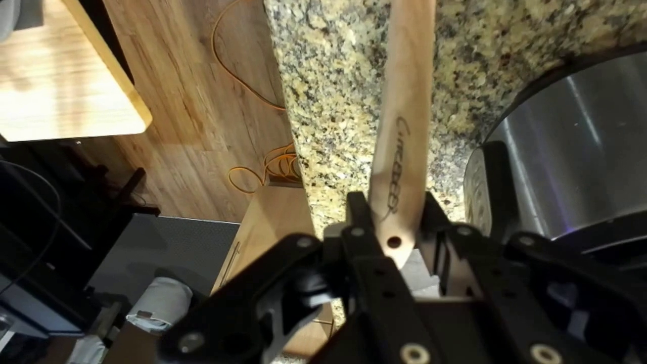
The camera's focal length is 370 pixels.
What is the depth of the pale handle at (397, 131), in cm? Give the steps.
Real span: about 2.0 cm
Endpoints: (378, 130), (429, 135)
Span in the image = sqrt((429 - 378)^2 + (135 - 130)^2) = 51 px
Depth = focal length * real span / span in the image = 370 * 2.0 / 51 = 14.5 cm
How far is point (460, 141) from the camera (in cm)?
40.2
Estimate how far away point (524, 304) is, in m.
0.085
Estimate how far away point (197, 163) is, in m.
1.918
